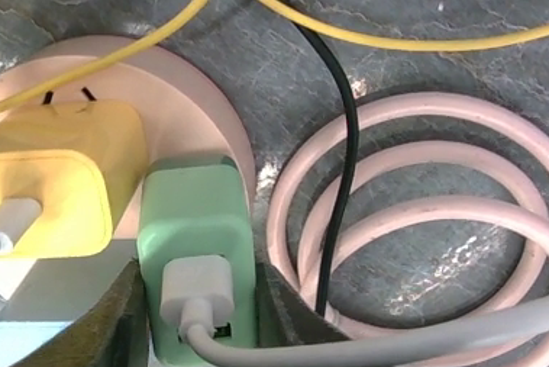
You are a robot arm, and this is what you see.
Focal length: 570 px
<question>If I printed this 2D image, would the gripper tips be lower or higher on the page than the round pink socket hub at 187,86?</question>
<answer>The gripper tips are lower in the 2D image.</answer>
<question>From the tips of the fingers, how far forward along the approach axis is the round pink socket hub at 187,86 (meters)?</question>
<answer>Estimated 0.051 m.</answer>
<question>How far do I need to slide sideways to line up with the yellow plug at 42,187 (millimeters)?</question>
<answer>Just about 37 mm to the left.</answer>
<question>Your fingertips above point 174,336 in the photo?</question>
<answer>Yes.</answer>
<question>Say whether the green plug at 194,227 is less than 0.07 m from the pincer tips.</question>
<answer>yes</answer>
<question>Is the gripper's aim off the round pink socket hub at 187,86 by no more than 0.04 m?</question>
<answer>yes</answer>
